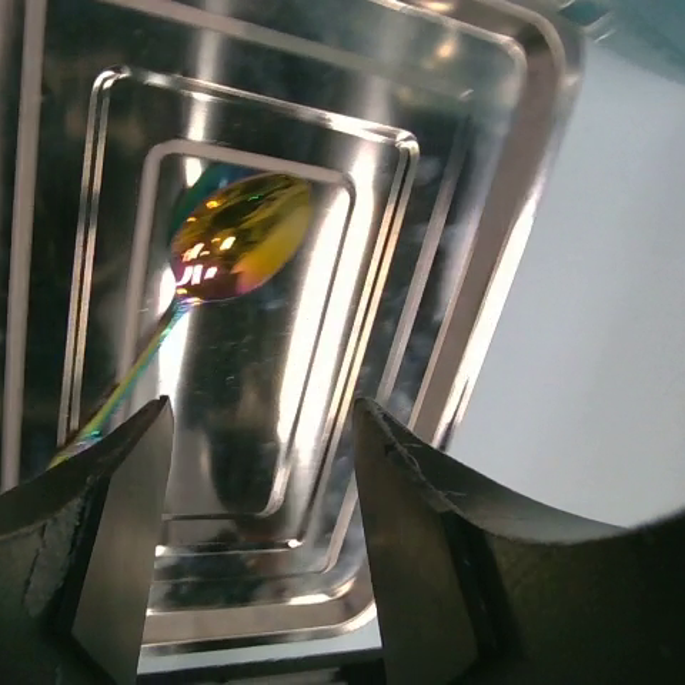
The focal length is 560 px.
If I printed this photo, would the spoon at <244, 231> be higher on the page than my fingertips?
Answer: yes
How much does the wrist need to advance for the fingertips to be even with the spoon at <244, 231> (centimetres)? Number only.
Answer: 7.6
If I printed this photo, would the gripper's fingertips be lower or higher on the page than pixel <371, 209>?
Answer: lower
